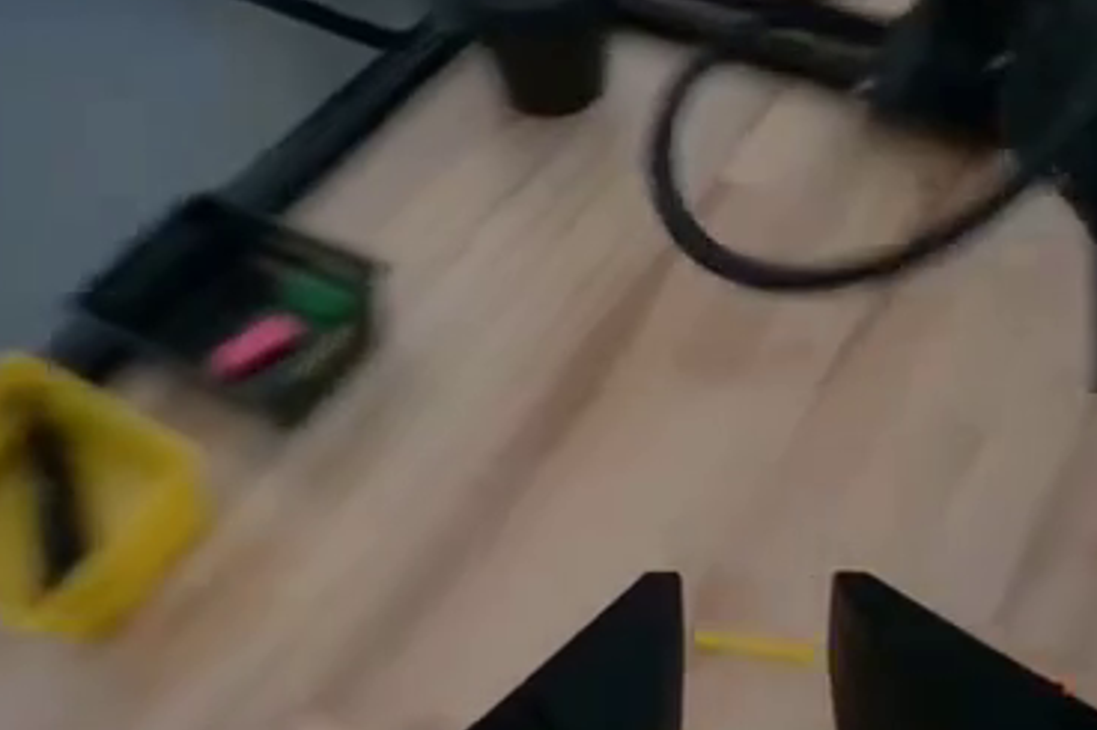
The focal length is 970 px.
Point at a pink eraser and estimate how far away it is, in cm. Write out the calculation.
Pixel: (269, 338)
Edges: (213, 375), (297, 319)
Size in the image = √((297 − 213)² + (375 − 319)²) = 101 px
True size ≈ 5.9 cm
Distance from the camera = focal length × true size / size in the image = 970 × 5.9 / 101 = 56.7 cm
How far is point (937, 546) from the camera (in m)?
0.50
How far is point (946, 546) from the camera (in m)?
0.50
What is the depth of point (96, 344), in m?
0.58
